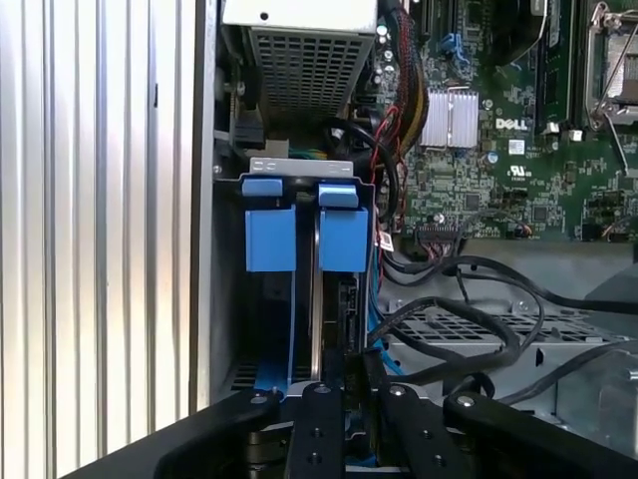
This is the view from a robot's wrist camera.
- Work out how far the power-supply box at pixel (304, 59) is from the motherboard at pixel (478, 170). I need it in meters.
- 0.190 meters
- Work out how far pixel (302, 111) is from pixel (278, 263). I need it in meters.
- 0.136 meters
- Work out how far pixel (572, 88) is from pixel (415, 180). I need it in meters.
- 0.142 meters
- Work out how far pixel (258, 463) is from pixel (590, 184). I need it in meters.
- 0.346 meters
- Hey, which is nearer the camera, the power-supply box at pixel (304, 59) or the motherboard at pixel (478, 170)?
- the power-supply box
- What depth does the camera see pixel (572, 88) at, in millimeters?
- 305 millimeters
